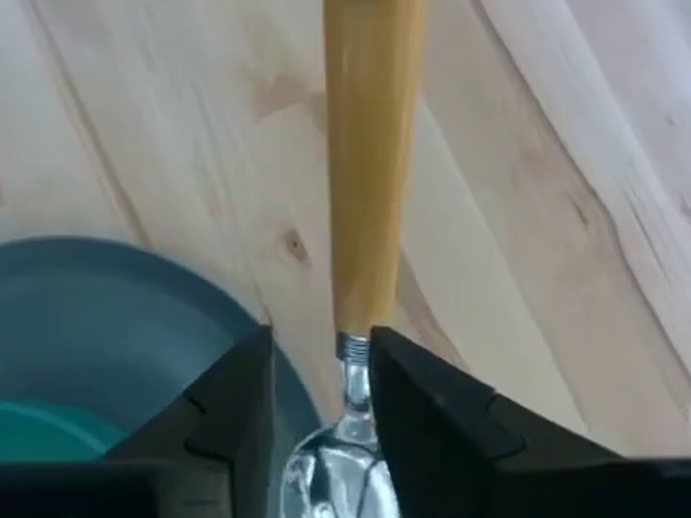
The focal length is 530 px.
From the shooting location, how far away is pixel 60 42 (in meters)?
0.269

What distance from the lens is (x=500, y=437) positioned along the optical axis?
67 mm

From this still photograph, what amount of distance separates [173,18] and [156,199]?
0.099 meters

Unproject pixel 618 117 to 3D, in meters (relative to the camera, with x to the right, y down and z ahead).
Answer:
(0.138, -0.072, 0.285)

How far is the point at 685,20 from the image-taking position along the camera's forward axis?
0.291 meters

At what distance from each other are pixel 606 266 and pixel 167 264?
217mm

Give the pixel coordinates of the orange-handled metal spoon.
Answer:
(371, 164)

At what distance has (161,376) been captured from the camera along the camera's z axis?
0.848ft

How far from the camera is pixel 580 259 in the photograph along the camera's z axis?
278 millimetres

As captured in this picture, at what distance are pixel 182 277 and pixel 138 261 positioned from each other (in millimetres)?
23

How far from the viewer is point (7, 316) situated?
254 mm

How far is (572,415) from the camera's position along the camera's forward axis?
0.894 ft

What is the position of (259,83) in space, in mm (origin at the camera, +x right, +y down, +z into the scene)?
(-46, -92, 274)

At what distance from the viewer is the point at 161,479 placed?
3.3 cm

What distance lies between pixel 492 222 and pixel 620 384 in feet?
0.331
